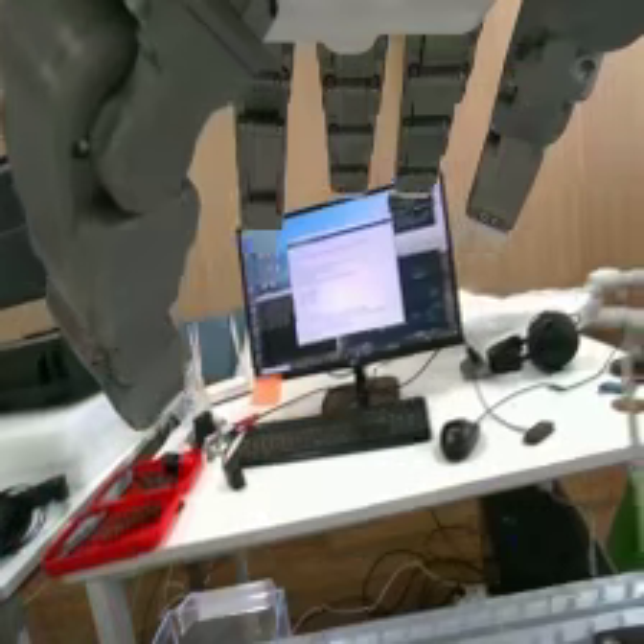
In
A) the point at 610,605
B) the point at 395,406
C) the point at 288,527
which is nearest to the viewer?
the point at 610,605

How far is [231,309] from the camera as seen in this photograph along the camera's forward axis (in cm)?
277.1

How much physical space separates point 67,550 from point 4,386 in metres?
0.552

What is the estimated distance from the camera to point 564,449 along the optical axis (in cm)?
65.5

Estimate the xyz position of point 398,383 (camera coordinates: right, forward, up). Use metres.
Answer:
(0.189, 1.038, -0.125)

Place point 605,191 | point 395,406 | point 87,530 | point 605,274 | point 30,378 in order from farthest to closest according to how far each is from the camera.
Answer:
point 605,191 > point 605,274 > point 30,378 > point 395,406 > point 87,530

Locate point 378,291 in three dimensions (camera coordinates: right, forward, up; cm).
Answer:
(12.9, 98.5, 5.4)

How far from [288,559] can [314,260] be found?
1261mm

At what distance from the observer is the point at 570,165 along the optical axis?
2432mm

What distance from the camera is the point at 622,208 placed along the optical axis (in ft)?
8.373

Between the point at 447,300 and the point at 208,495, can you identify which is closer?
the point at 208,495

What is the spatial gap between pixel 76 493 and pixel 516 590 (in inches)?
38.76

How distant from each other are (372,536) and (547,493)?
999mm

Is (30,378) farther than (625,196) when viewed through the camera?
No

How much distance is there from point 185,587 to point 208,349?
1.115 metres

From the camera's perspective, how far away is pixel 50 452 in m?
0.911

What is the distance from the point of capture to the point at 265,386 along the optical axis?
3.338 feet

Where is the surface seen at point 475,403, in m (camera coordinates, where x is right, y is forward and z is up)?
(0.332, 0.875, -0.140)

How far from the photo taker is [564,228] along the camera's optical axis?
2.462 metres

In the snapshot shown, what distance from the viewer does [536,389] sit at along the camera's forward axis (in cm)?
86.5

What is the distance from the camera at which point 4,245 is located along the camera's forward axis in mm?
1161

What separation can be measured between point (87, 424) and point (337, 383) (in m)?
0.656

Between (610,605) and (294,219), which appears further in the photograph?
(294,219)
